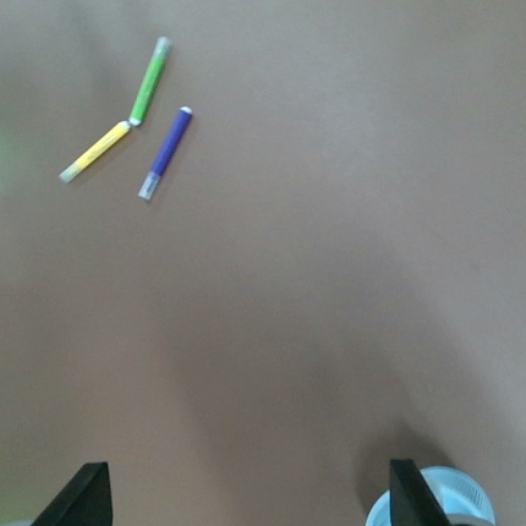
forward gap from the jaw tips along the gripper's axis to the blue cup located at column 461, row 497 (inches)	7.3
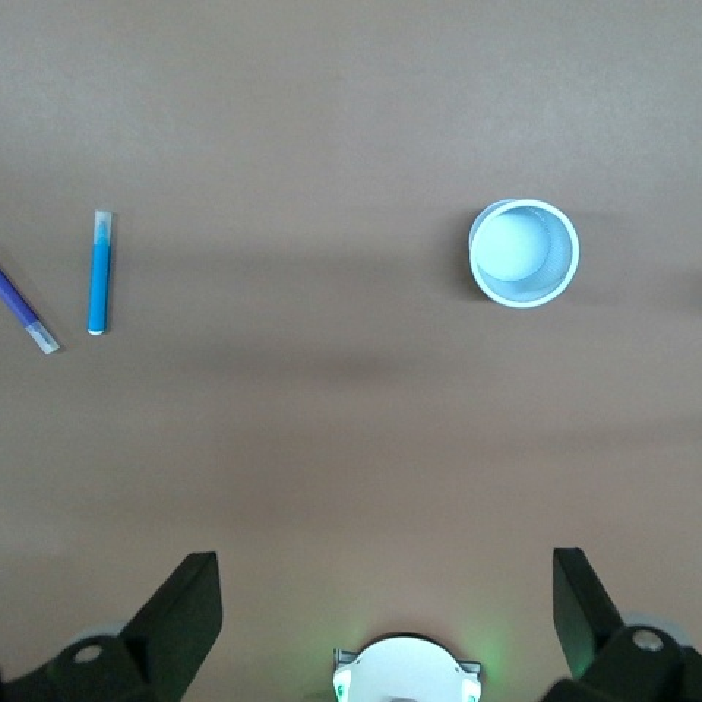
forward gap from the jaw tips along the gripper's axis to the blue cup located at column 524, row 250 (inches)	16.0
